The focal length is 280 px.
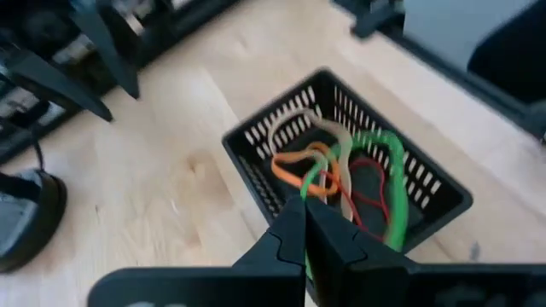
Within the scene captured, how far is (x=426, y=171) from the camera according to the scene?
18.0 centimetres

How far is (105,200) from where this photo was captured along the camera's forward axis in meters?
0.326

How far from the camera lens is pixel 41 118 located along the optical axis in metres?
0.264

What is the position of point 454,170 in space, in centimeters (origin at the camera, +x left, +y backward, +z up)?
(-14.1, -21.6, -1.1)

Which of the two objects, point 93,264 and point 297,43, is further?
point 297,43

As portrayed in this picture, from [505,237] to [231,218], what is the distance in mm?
212

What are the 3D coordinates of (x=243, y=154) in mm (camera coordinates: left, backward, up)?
(28, -246, 2)

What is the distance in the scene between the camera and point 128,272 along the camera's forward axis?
35 mm

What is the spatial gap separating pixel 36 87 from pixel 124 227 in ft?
0.515

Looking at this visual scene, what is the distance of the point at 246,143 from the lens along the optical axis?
249 mm

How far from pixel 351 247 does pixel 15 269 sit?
42.4cm

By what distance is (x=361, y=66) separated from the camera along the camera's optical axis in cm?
29.4

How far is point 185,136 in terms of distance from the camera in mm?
332

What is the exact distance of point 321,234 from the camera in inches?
2.99

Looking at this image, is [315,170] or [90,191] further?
[90,191]

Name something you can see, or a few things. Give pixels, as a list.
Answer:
- green rubber band (397, 177)

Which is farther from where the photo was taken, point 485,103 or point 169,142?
point 169,142

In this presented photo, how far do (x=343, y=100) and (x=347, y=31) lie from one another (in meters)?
0.139
